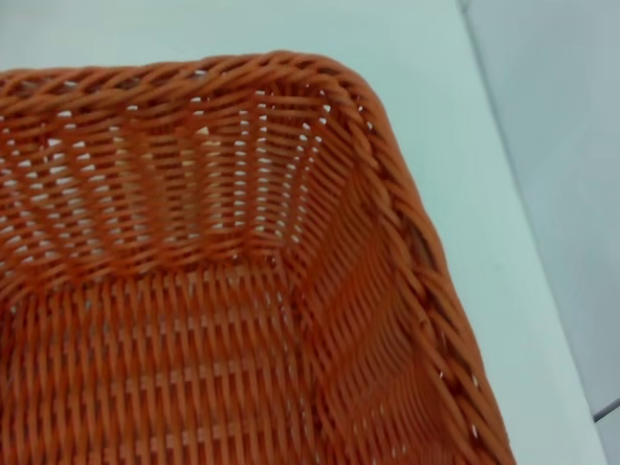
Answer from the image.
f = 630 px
Estimate the camera's range to the spot at (300, 395). Use centimeters. Leave out the unit. -> 34.2
What distance separates the spot at (113, 294) from the camera? Use centimeters. Leave out the unit. -> 36.2
depth of the spot at (106, 273)
Use centimeters. Leave out the unit. -> 36.1
